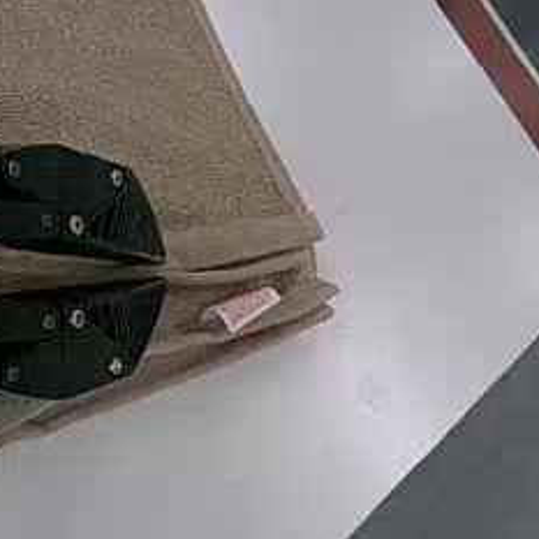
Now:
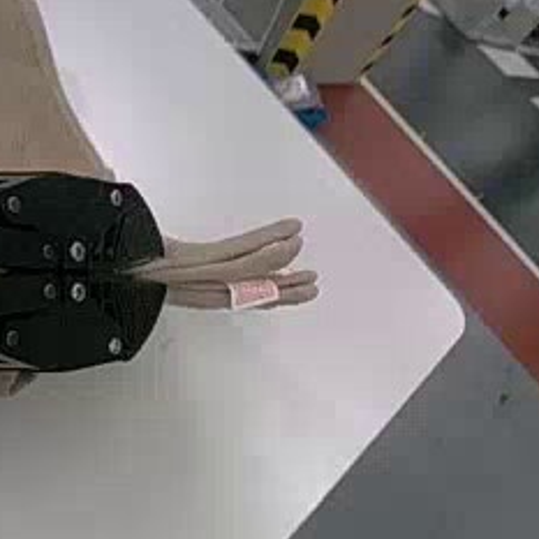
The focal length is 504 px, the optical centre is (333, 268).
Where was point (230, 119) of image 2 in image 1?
out of view
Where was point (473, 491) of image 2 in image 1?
[527, 430]
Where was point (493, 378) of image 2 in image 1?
out of view
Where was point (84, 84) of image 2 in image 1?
out of view
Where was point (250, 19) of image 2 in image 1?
out of view
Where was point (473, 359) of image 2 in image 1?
out of view
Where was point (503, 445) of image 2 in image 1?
out of view
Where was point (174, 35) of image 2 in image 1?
out of view
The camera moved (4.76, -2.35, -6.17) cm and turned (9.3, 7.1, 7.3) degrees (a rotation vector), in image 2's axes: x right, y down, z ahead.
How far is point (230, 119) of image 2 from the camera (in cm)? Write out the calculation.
Match in image 1: out of view, so can't triangulate
Depth by eye ≈ 58.6 cm
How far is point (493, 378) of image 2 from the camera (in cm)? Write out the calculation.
Match in image 1: out of view, so can't triangulate
Depth by eye ≈ 213.7 cm
